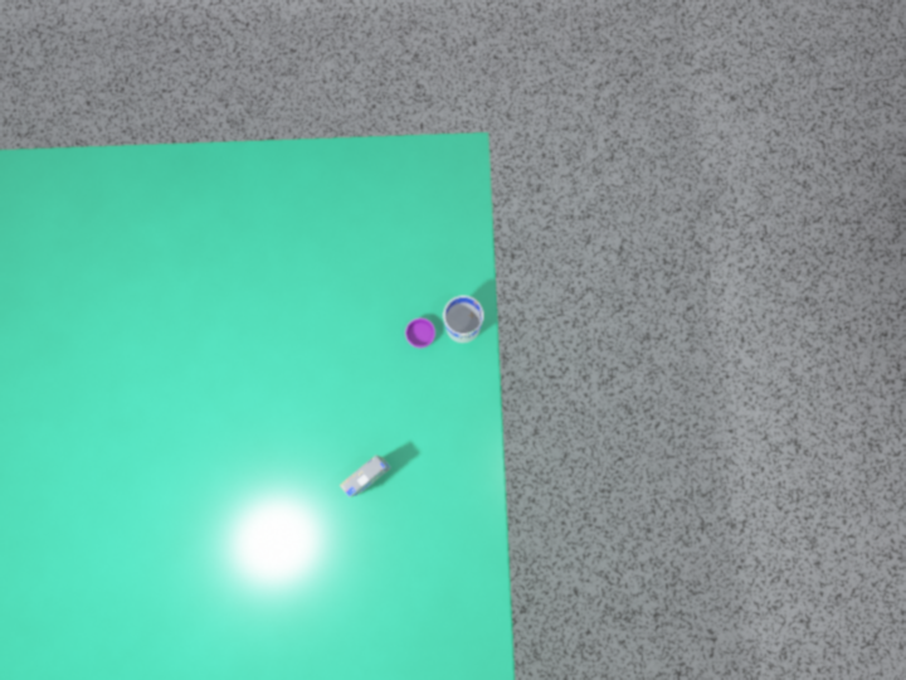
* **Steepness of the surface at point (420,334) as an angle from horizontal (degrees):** 0°
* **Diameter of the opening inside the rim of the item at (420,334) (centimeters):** 3 cm
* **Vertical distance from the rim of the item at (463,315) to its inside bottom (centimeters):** 5 cm
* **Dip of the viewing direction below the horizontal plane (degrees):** 79°
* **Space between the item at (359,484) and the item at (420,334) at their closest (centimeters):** 13 cm
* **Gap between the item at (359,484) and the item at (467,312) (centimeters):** 16 cm
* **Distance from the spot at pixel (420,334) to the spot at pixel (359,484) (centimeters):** 19 cm
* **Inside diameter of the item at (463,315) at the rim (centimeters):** 4 cm
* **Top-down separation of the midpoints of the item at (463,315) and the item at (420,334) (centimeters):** 5 cm
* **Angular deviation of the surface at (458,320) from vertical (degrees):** 89°
